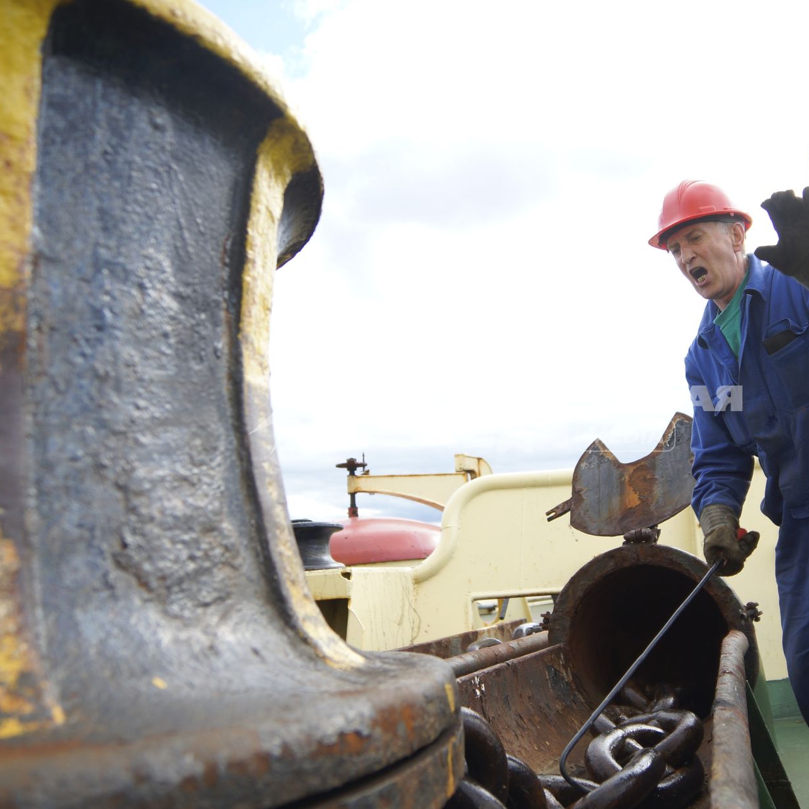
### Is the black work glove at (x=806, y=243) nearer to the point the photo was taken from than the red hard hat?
Yes

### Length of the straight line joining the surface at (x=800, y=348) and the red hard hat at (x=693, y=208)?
0.51 m

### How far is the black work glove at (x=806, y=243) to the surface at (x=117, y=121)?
1.45 m

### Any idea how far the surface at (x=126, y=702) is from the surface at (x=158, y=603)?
0.11 m

